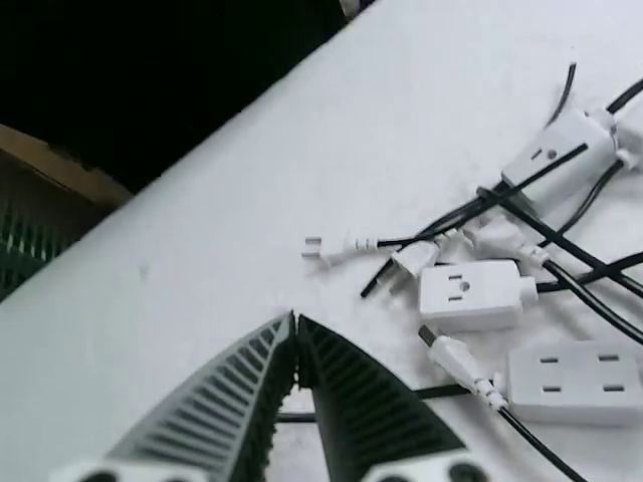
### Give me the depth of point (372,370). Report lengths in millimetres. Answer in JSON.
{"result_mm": 104}

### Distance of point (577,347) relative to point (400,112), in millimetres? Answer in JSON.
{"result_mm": 211}

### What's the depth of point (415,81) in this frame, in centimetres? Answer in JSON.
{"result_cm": 34.5}

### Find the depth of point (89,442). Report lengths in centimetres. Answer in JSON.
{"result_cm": 32.3}

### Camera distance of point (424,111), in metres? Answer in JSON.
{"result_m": 0.324}

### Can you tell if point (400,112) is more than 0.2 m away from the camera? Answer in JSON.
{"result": true}

